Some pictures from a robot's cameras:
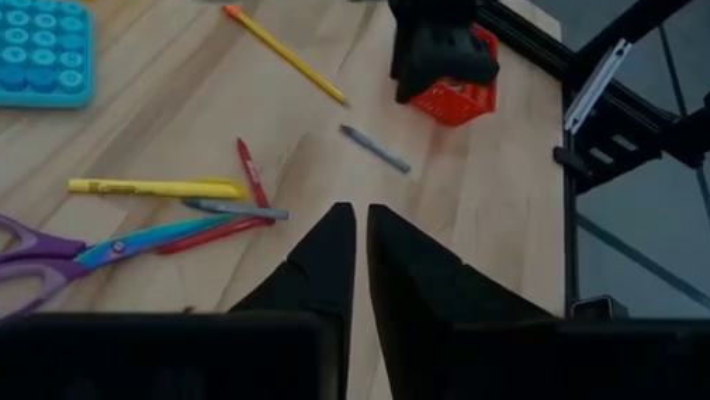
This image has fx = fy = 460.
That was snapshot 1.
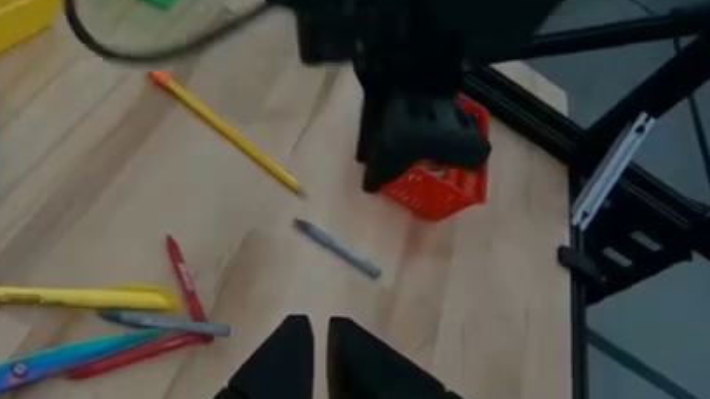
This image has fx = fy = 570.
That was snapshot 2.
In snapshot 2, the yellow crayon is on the left.
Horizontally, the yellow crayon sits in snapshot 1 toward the left.
